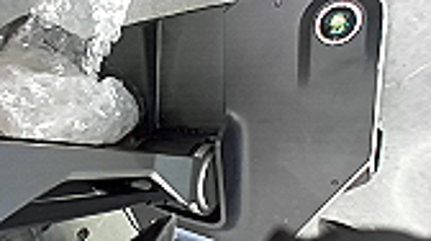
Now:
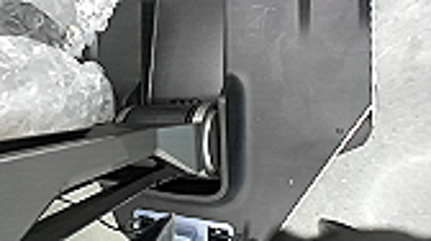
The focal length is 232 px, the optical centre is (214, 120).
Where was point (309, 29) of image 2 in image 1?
[308, 80]
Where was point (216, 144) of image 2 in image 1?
[212, 188]
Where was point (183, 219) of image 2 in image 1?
[188, 234]
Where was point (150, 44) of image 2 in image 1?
[157, 69]
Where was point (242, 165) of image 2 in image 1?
[237, 203]
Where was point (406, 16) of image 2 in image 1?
out of view
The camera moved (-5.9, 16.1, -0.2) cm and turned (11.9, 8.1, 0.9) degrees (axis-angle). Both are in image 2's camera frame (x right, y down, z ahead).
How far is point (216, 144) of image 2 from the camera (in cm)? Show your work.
Match in image 1: (212, 188)
Lens distortion: small
Without the rotation = (212, 188) rotated by (-11.9, -8.1, -0.9) degrees = (179, 246)
Parallax in y = 246 - 144 = 102 px
Pixels from centre = 246 - 120 = 126 px
Depth = (focal length * move down - pixels from centre * move ahead) / parallax = (232 * 16.1 - 126 * (-0.2)) / 102 = (3735.2 - (-25.2)) / 102 = 3760.4 / 102 = 36.9 cm
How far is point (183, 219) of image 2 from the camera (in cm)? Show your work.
Match in image 1: (188, 234)
Lens distortion: small
Without the rotation = (188, 234) rotated by (-11.9, -8.1, -0.9) degrees = (150, 307)
Parallax in y = 307 - 219 = 88 px
Pixels from centre = 307 - 120 = 187 px
Depth = (focal length * move down - pixels from centre * move ahead) / parallax = (232 * 16.1 - 187 * (-0.2)) / 88 = (3735.2 - (-37.4)) / 88 = 3772.6 / 88 = 42.9 cm
